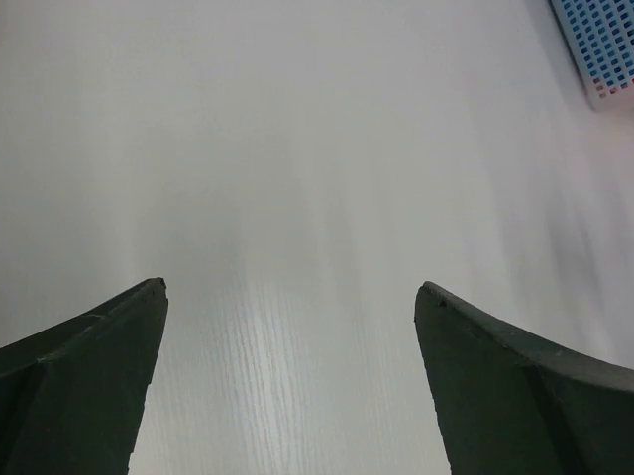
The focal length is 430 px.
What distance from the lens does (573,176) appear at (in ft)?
1.749

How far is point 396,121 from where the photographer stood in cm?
39.8

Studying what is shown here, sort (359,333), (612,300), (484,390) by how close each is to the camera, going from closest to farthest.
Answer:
(484,390), (359,333), (612,300)

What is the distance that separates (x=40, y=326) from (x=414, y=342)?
0.882ft

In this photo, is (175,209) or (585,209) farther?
(585,209)

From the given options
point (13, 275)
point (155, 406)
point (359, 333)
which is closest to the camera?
point (13, 275)

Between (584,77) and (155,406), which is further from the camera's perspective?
(584,77)

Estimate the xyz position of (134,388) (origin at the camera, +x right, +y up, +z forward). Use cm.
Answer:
(-5.2, -4.3, 11.8)

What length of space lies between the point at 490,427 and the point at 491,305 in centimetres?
34.1

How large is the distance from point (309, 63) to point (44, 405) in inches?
13.31

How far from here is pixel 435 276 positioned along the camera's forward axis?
38.2 centimetres

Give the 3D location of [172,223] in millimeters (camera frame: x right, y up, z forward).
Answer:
(-94, 9, 273)

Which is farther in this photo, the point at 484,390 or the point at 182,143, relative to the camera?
the point at 182,143

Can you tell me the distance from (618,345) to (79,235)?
56.5 centimetres

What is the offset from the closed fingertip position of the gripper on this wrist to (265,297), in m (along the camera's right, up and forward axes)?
(-0.025, -0.022, 0.147)

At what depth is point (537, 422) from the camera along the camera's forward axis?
0.078m

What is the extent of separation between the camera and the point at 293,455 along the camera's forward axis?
0.930 ft

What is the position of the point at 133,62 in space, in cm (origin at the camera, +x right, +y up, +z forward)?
(-12.5, 11.9, 28.0)

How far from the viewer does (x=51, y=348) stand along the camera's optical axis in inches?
3.30

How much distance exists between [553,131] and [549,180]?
7.0 centimetres

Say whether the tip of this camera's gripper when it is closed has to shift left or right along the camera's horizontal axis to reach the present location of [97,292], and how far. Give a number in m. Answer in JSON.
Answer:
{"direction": "left", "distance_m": 0.118}

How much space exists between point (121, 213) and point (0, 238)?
0.215ft

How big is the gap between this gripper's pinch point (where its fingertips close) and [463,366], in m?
0.063

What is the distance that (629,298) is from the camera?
1.777ft

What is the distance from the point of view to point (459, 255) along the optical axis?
40.4 cm

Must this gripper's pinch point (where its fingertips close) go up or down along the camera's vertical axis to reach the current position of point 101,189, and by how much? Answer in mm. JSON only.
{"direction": "up", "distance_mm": 49}

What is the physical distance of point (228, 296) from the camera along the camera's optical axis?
0.282 m
